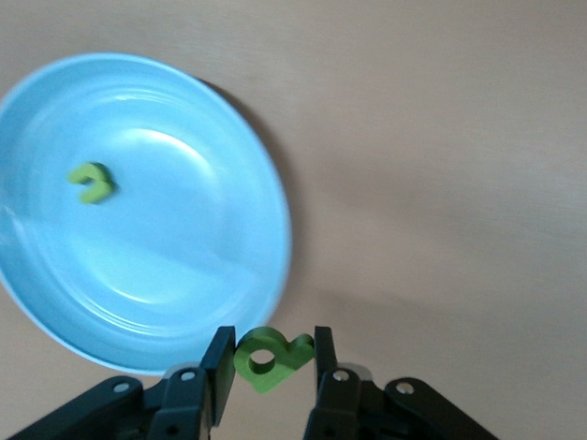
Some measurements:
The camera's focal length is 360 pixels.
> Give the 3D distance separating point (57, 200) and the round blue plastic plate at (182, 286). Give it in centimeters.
10.0 centimeters
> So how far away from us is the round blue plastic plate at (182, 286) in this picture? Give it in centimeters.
24.5 centimeters
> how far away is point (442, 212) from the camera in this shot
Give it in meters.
0.214 meters
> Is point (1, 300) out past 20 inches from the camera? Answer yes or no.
no
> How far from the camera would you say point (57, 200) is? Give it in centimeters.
24.1 centimeters
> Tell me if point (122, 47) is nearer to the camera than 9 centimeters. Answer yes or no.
no
